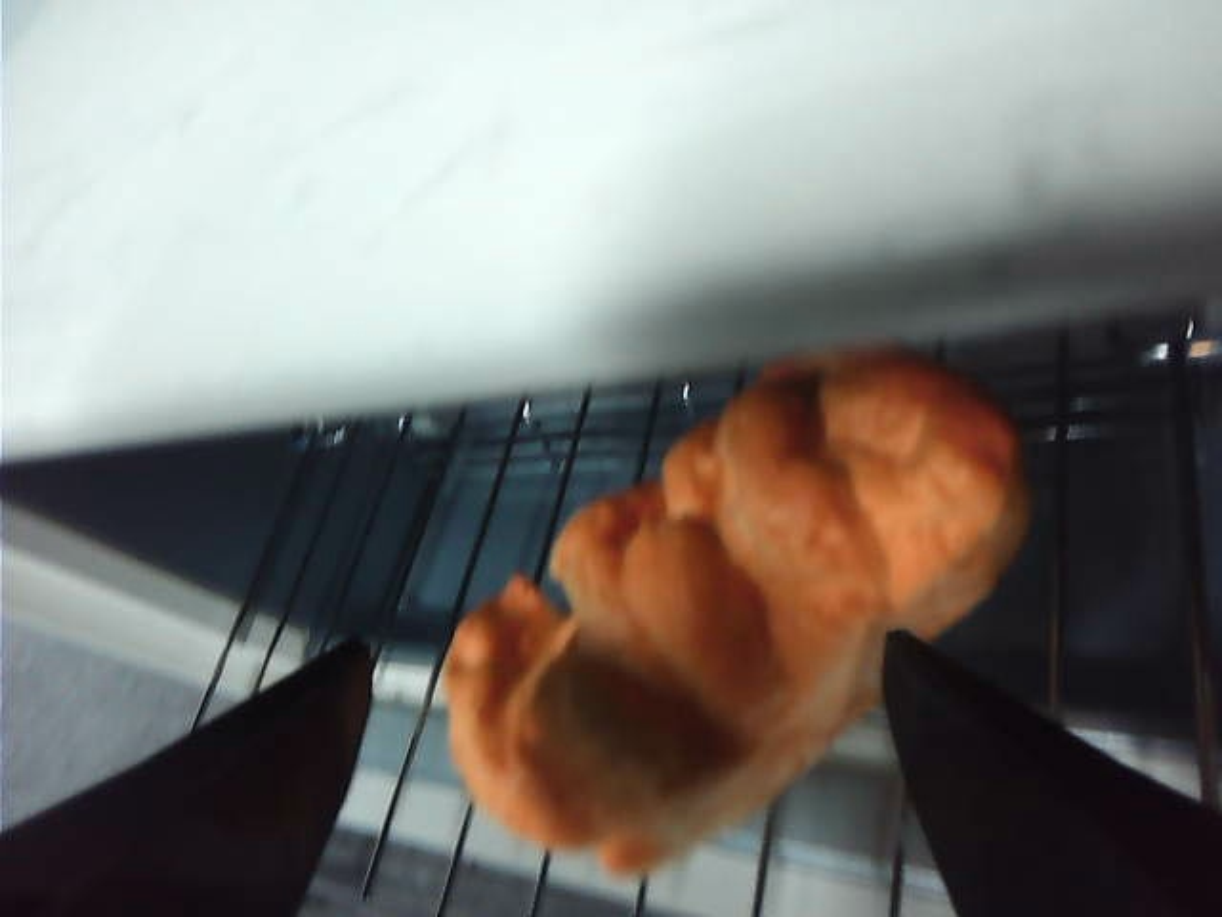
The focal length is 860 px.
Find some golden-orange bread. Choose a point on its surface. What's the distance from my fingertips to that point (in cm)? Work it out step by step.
Where the fingertips would meet: pixel (633, 662), depth ≈ 12.3 cm
Golden-orange bread: pixel (846, 507), depth ≈ 12.4 cm
Ahead = object depth - fingertip depth = 12.4 - 12.3 = 0.1 cm
Right of the fingertips ≈ 3.1 cm
Down from the fingertips ≈ -2.2 cm
Total distance = √(ahead² + right² + down²) = √(0.1² + 3.1² + (-2.2)²) = 3.8 cm
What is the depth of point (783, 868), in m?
0.224
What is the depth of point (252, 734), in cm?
9.2
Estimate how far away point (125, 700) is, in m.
0.425
